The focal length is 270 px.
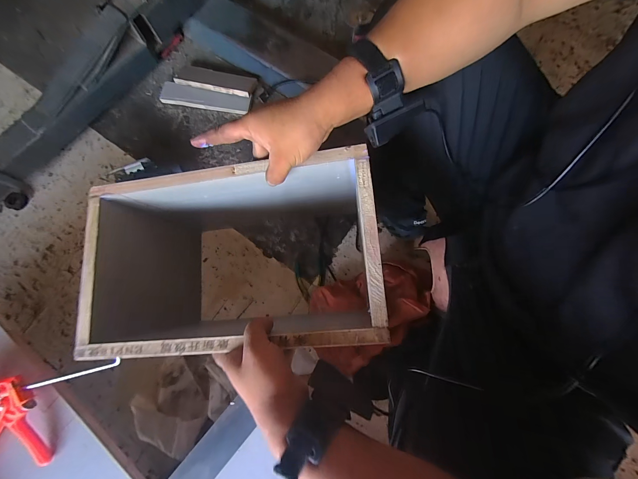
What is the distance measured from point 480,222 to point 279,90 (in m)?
0.741

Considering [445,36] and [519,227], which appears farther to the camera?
[519,227]

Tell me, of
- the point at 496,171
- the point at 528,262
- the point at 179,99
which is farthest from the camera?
the point at 179,99

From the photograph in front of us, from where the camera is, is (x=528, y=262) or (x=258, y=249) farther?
(x=258, y=249)

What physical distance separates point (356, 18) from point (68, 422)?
47.21 inches

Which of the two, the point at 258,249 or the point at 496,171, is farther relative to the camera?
the point at 258,249

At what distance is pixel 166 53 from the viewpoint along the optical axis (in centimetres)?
87.8

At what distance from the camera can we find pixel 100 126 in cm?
86.4

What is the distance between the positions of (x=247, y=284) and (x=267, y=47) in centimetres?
73.7

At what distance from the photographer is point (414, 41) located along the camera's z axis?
26.7 cm

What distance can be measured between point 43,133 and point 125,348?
0.778 meters

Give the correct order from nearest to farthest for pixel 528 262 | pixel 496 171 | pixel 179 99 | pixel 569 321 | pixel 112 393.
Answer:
1. pixel 569 321
2. pixel 528 262
3. pixel 496 171
4. pixel 112 393
5. pixel 179 99

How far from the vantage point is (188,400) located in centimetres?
62.9

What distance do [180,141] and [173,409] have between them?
2.418 feet

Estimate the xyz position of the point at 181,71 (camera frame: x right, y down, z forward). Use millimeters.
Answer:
(-433, -528, 866)

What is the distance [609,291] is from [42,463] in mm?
799

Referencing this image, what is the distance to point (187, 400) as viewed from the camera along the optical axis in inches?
24.76

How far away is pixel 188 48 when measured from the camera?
900mm

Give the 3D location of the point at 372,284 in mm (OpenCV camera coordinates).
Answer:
(61, 50, 309)

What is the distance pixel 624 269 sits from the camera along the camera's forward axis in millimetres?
197

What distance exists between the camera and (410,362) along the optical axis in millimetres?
539

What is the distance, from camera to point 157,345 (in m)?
0.333

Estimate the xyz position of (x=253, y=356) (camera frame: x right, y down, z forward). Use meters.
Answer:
(-0.066, 0.119, 0.280)
